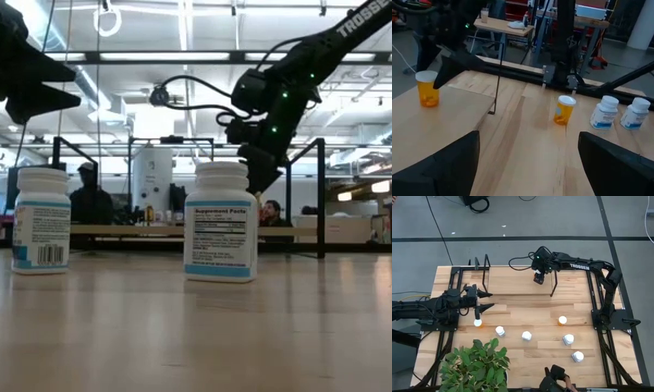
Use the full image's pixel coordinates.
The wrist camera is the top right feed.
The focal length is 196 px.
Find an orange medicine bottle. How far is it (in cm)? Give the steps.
Location: (427, 89)
Opposite edges: (425, 70), (429, 107)
Size in the image = sqrt((429 - 425)^2 + (107 - 70)^2) = 37 px
Real size ≈ 7.6 cm
Distance = focal length * real size / size in the image = 196 * 7.6 / 37 = 40.3 cm
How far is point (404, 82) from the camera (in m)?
2.325
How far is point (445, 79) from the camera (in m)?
0.376
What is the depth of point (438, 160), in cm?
6.9
